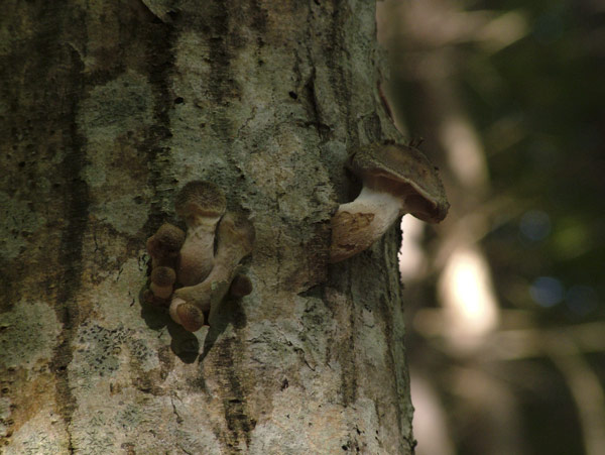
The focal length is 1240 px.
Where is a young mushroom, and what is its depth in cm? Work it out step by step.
Pixel: (385, 196)
Endpoints: (330, 248), (428, 158)
Apparent span = √((428 − 330)² + (248 − 158)²) = 133 px
Actual span ≈ 6.8 cm
Distance from the camera = focal length × actual span ÷ apparent span = 1240 × 6.8 ÷ 133 = 63.4 cm
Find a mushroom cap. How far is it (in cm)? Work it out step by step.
Pixel: (402, 178)
Endpoints: (356, 147), (448, 208)
Apparent span = √((448 − 356)² + (208 − 147)²) = 110 px
Actual span ≈ 5.8 cm
Distance from the camera = focal length × actual span ÷ apparent span = 1240 × 5.8 ÷ 110 = 65.4 cm
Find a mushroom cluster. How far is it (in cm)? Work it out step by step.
Pixel: (197, 255)
Endpoints: (180, 324), (217, 187)
Apparent span = √((217 − 180)² + (324 − 187)²) = 142 px
Actual span ≈ 6.4 cm
Distance from the camera = focal length × actual span ÷ apparent span = 1240 × 6.4 ÷ 142 = 55.9 cm
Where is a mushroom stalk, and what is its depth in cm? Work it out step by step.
Pixel: (222, 268)
Endpoints: (179, 322), (248, 220)
Apparent span = √((248 − 179)² + (322 − 220)²) = 123 px
Actual span ≈ 5.6 cm
Distance from the camera = focal length × actual span ÷ apparent span = 1240 × 5.6 ÷ 123 = 56.5 cm
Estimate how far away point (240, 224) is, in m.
0.578
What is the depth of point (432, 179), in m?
0.667
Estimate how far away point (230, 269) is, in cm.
56.7
